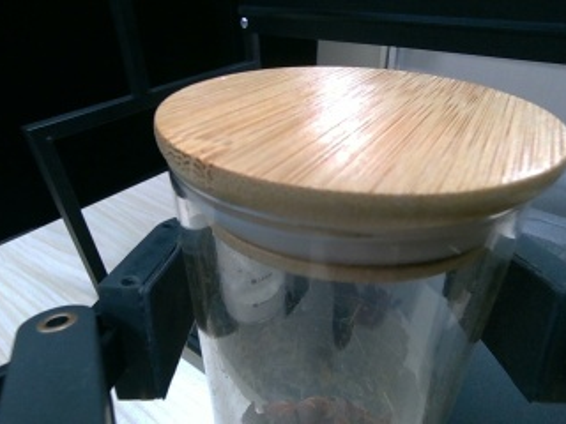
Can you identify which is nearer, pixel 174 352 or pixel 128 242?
pixel 174 352

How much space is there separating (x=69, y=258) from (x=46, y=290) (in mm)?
38

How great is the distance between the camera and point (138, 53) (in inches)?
10.18

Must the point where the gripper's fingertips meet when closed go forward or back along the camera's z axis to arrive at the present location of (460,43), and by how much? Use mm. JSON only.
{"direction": "forward", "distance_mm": 133}

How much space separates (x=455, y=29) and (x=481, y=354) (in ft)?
0.677

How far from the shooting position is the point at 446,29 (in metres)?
0.245

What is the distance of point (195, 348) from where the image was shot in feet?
0.808

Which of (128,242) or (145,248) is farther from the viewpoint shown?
(128,242)

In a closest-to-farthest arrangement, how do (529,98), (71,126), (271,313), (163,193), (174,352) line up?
(271,313) → (174,352) → (71,126) → (163,193) → (529,98)

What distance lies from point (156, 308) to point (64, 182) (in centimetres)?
21.4

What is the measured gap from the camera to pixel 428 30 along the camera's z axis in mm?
252

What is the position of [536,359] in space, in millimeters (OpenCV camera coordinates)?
(48, 28, 71)

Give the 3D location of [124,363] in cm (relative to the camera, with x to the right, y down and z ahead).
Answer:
(-2.9, 2.8, 7.2)

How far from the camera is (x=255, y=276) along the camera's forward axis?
5.5cm

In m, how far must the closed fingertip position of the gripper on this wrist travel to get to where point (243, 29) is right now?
0.286

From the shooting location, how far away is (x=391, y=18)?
0.858 ft

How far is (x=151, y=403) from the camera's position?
226 mm

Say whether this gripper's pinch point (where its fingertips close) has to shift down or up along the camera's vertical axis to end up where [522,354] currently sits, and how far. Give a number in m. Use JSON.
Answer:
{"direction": "down", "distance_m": 0.022}

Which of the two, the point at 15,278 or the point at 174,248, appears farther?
the point at 15,278

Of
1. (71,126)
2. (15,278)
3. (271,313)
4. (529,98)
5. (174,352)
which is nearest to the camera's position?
(271,313)

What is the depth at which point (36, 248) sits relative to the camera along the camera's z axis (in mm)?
351

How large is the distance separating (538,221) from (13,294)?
65.83 inches

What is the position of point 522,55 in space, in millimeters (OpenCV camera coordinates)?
(146, -95, 228)

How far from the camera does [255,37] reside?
343 millimetres

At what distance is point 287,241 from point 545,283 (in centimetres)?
5.1

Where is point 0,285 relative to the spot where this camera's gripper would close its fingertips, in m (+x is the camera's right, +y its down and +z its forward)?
(-0.238, 0.052, 0.200)

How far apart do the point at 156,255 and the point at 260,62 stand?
1.058 feet
